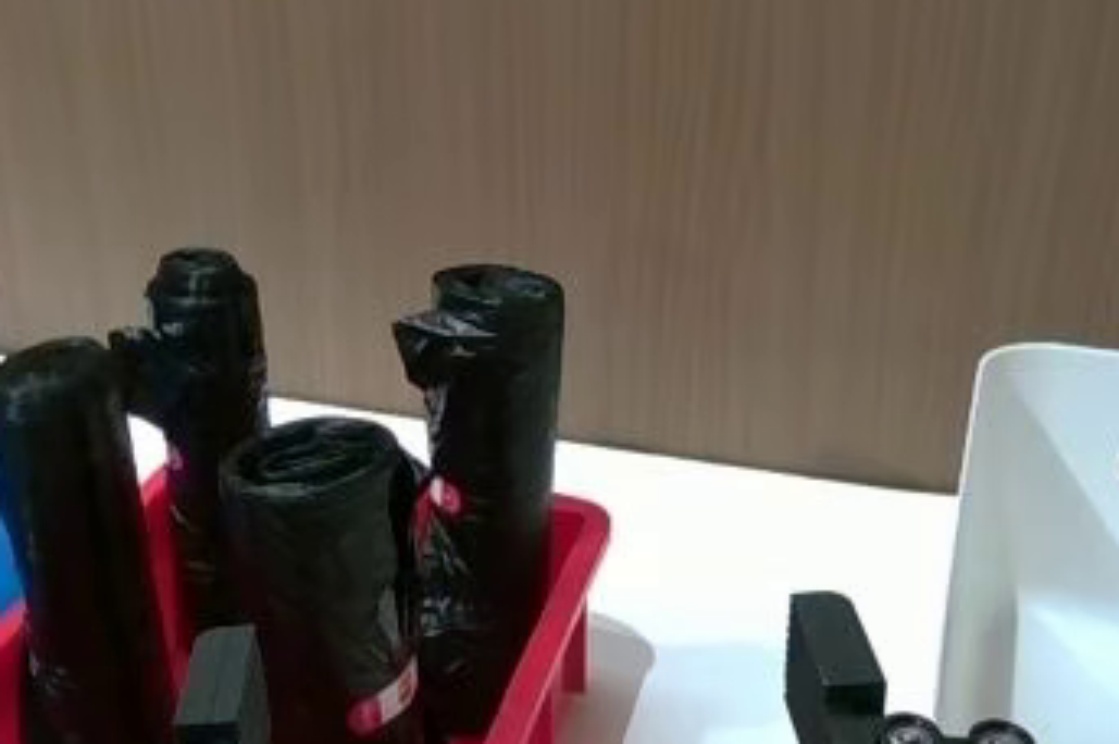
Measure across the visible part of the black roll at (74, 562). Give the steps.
Actual span: about 3.6 cm
Endpoints: (21, 570), (147, 552)
Span in pixels = sqrt((147 - 21)^2 + (570 - 552)^2) = 127 px
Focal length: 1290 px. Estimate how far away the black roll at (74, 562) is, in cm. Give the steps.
Depth = focal length * actual span / span in pixels = 1290 * 3.6 / 127 = 36.6 cm
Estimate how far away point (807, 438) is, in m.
0.626
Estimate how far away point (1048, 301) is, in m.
0.568
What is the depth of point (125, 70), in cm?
66.9
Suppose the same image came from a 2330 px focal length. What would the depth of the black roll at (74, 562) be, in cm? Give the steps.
Depth = focal length * actual span / span in pixels = 2330 * 3.6 / 127 = 66.0 cm
